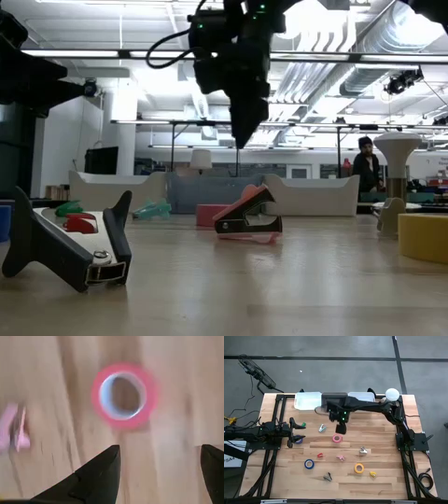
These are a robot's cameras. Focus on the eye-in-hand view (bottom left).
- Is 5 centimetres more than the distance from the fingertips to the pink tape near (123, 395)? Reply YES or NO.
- NO.
